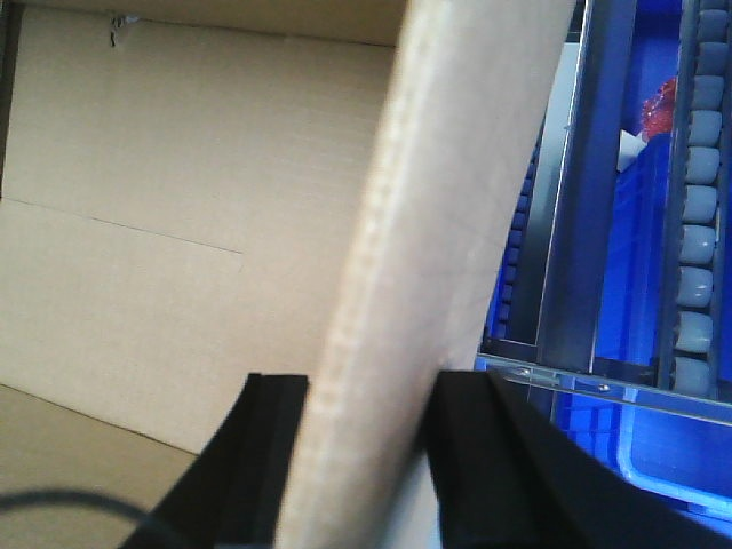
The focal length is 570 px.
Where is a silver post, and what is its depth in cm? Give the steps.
Location: (583, 206)
Endpoints: (560, 180), (615, 187)
Apparent size = sqrt((615 - 560)**2 + (187 - 180)**2) = 55 px
Actual size ~ 4.3 cm
Distance = focal length * actual size / apparent size = 570 * 4.3 / 55 = 44.6 cm
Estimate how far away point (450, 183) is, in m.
0.084
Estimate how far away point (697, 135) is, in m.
0.456
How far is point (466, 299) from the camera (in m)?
0.122
